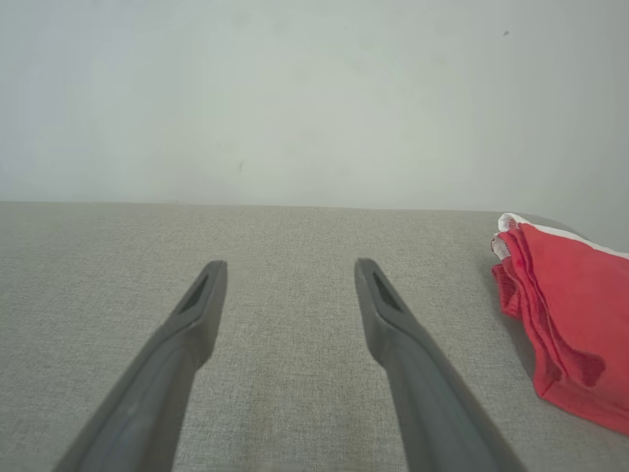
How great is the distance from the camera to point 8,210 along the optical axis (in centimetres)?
39.7

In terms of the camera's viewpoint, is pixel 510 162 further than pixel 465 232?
Yes

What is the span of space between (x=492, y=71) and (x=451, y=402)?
55.5cm

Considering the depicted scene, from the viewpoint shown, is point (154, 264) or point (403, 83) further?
point (403, 83)

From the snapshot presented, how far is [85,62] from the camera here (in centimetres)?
48.9

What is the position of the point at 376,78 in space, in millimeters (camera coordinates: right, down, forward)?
(91, -234, 495)

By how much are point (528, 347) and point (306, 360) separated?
162 millimetres

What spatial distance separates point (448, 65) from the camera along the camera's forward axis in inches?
19.02

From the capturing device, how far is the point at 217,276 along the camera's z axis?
0.318ft

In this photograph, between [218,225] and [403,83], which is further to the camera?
[403,83]

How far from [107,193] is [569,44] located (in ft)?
2.58

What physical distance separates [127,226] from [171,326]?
339mm

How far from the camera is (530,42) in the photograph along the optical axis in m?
0.47

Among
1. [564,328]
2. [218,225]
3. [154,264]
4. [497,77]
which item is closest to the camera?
[564,328]

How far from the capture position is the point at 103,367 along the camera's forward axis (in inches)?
7.79

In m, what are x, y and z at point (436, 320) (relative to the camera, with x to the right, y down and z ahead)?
(0.094, 0.066, 0.245)

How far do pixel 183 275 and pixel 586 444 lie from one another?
1.008 feet

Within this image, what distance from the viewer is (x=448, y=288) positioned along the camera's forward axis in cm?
27.8

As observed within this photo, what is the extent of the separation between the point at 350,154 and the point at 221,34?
260 mm

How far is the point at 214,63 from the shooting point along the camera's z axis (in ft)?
1.60

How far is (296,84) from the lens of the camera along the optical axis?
501 mm

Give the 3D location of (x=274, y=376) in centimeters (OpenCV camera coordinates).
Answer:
(-2.6, 9.1, 19.8)

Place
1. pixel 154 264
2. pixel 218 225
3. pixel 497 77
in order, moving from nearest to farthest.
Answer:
1. pixel 154 264
2. pixel 218 225
3. pixel 497 77
